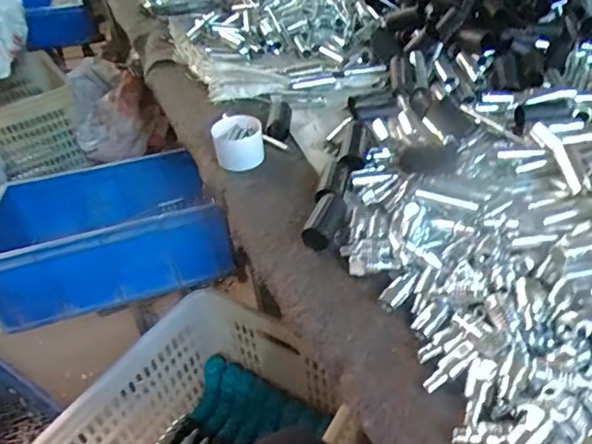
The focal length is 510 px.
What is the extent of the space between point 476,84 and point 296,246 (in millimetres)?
437

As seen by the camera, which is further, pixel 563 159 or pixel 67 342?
pixel 67 342

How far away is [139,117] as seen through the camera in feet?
5.491

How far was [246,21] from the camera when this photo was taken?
3.234ft

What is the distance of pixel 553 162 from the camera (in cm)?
58.9

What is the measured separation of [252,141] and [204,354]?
1.582 ft

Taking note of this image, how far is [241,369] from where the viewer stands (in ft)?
3.296

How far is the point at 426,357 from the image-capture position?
0.442 meters

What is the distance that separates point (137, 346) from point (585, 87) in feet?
2.645

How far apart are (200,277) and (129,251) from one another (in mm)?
126

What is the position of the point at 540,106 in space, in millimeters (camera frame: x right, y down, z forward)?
(340, -161, 692)

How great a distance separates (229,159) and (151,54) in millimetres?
460

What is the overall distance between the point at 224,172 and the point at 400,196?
248 millimetres

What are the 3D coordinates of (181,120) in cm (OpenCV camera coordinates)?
(-18.8, -16.8, 85.4)

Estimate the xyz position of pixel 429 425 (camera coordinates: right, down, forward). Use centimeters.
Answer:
(10.7, 16.3, 40.4)

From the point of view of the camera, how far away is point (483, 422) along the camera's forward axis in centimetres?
38.7

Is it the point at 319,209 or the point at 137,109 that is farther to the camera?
the point at 137,109

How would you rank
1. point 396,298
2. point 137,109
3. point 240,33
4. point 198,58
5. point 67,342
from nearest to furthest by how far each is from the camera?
point 396,298, point 198,58, point 240,33, point 67,342, point 137,109

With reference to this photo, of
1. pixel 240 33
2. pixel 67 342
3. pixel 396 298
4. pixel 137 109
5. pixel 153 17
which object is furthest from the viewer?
pixel 137 109

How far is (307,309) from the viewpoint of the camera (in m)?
0.505

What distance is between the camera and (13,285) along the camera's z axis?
31.65 inches

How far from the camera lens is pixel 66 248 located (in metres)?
0.785

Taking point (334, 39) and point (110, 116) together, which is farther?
point (110, 116)
